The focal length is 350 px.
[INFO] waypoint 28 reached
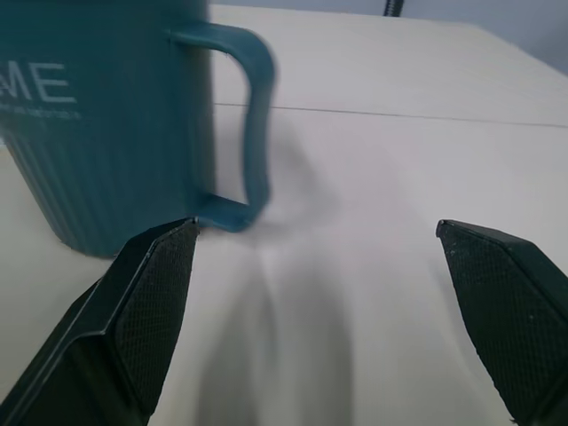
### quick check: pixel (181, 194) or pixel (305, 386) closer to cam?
Going with pixel (305, 386).

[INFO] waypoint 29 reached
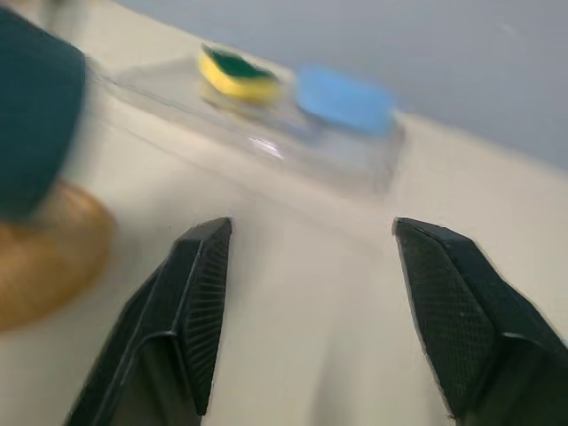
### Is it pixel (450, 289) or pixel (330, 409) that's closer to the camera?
Pixel (450, 289) is closest.

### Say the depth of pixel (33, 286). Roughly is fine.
Its depth is about 7 inches.

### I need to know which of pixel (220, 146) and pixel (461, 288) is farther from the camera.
I think pixel (220, 146).

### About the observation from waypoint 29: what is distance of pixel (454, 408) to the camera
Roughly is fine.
The depth is 3 inches.

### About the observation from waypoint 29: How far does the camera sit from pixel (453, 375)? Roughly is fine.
It's about 3 inches away.

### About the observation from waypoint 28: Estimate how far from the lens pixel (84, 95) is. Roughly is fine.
Maybe 4 inches.

